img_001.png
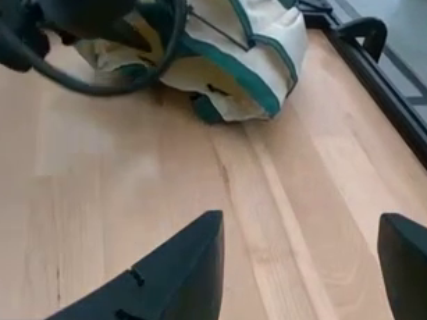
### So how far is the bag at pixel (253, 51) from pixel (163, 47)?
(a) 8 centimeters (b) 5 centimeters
(a)

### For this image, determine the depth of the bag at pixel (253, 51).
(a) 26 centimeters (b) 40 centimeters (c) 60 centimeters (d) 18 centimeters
(b)

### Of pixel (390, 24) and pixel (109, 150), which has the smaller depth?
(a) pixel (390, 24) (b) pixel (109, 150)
(b)

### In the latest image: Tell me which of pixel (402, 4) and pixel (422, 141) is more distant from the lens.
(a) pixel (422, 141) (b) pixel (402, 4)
(b)

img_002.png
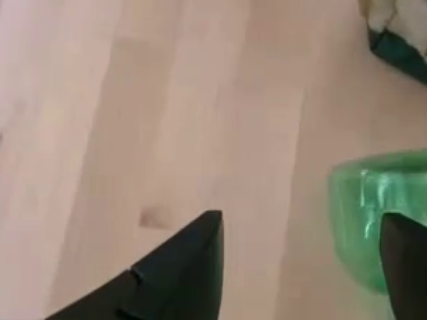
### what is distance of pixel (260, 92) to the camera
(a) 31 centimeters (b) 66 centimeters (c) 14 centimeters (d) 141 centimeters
(a)

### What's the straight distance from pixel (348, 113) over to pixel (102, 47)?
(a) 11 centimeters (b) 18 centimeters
(b)

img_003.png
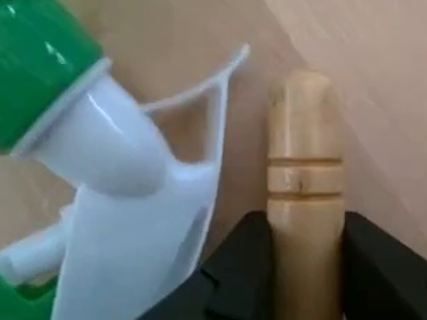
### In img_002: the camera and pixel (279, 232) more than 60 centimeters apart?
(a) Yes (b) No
(b)

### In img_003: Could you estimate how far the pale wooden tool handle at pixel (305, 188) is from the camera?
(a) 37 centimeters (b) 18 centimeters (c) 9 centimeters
(c)

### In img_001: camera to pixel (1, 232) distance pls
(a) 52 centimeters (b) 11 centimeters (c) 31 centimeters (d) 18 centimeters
(c)

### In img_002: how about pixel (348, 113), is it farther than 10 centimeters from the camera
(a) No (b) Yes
(b)

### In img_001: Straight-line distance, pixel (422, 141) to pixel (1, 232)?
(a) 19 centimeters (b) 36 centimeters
(b)

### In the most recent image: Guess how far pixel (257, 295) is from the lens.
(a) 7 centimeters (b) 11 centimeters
(a)

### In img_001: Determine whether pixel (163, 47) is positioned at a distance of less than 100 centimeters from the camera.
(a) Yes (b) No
(a)

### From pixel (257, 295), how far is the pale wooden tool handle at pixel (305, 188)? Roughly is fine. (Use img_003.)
3 centimeters.

